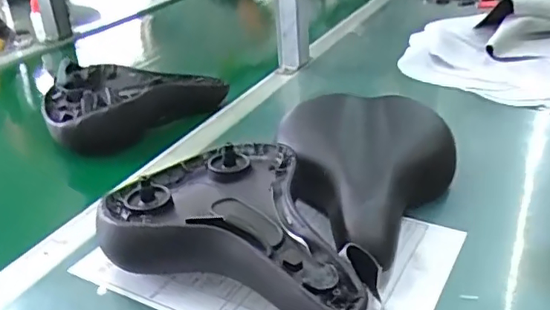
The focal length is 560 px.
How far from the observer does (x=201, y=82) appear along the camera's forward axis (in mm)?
784

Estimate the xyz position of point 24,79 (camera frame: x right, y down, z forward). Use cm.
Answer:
(-56.1, -16.8, 125.5)

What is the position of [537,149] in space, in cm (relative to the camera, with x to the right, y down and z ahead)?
(31.4, -0.7, 67.2)

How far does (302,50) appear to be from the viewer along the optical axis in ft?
3.034

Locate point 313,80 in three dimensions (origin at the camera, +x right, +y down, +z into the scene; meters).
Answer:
(0.063, -0.123, 0.928)

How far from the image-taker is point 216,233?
1.418 feet

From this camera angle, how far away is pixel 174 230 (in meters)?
0.435

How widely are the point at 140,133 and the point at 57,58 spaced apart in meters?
0.550

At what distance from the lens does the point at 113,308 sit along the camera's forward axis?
454 millimetres

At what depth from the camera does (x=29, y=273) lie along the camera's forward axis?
50.1 centimetres

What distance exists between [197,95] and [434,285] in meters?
0.450

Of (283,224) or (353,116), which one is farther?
(353,116)

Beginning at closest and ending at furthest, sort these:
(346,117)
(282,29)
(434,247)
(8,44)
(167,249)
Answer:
(167,249), (434,247), (346,117), (282,29), (8,44)

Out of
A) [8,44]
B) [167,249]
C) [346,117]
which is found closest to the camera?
[167,249]

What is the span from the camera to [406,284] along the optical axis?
0.463 meters

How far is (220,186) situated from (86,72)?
1.233ft

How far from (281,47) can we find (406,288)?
58.7 centimetres

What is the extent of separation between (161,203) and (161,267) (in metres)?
0.060

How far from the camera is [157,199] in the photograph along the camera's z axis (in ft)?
1.629

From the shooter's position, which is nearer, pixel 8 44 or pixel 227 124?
pixel 227 124

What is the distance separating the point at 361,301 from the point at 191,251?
0.453 feet

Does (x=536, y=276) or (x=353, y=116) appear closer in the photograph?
(x=536, y=276)

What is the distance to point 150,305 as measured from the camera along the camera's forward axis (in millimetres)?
456
